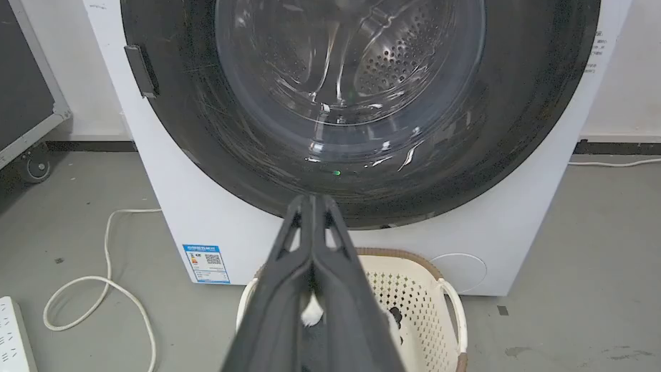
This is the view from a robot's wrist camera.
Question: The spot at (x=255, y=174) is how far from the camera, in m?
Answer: 0.470 meters.

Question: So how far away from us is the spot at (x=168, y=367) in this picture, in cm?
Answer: 58.4 centimeters.

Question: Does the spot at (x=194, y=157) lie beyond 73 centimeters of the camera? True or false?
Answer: False.

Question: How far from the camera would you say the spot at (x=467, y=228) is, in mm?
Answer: 546 millimeters.

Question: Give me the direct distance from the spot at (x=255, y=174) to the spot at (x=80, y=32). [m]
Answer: 0.885 meters.

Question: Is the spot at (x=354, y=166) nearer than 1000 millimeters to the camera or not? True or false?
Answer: True.

